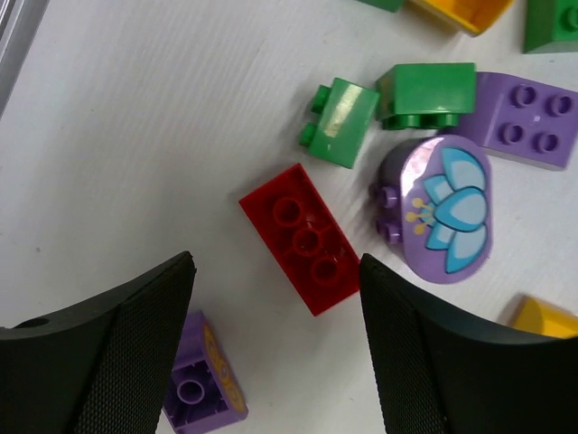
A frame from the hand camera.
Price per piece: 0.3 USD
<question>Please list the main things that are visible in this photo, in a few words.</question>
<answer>Colourful toy building bricks, black gripper fingers</answer>
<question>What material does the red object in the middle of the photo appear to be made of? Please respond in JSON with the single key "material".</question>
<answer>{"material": "plastic"}</answer>
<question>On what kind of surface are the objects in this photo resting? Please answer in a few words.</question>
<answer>A plain, light-coloured flat surface</answer>
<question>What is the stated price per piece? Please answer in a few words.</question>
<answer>0.3 USD</answer>
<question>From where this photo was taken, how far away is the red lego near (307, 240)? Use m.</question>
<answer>0.158 m from the camera.</answer>
